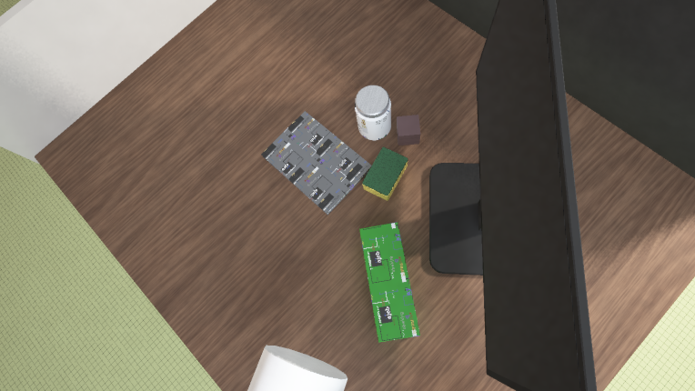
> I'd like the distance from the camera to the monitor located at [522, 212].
Looks like 17.7 in.
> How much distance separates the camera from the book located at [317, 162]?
About 31.9 in from the camera.
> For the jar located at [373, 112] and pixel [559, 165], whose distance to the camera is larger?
Probably the jar located at [373, 112].
